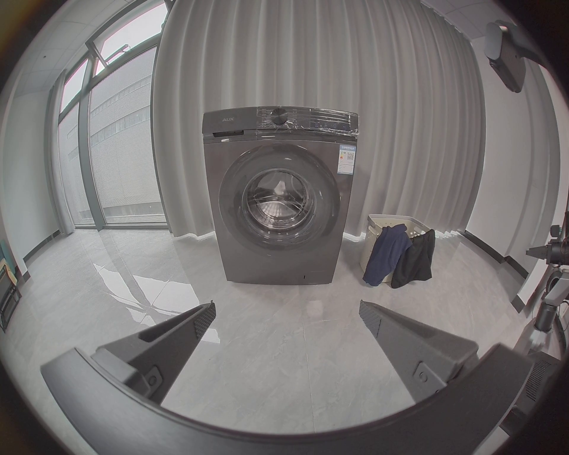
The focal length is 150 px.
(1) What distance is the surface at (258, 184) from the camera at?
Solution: It's 0.596 meters away.
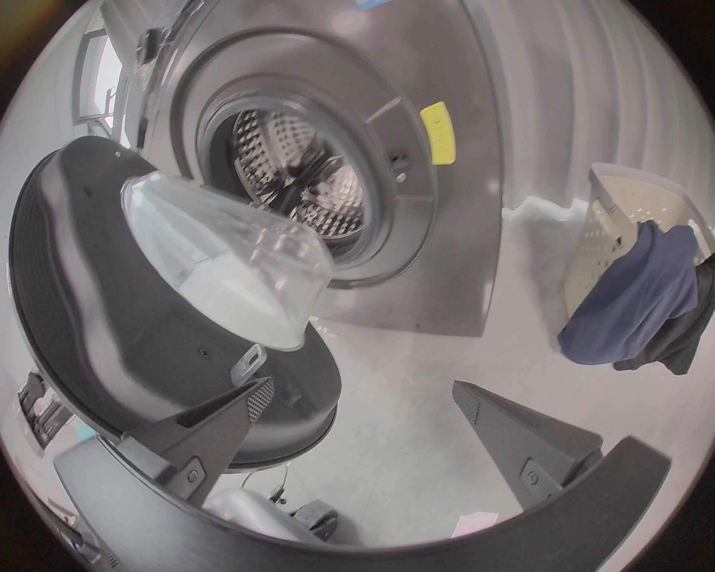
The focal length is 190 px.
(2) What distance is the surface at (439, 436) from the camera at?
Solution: It's 0.351 meters away.
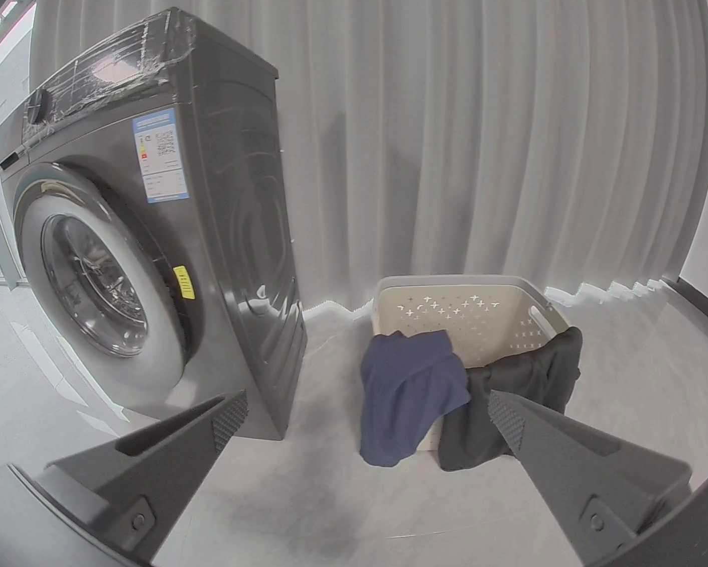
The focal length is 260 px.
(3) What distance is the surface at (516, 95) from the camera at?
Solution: It's 0.628 meters away.
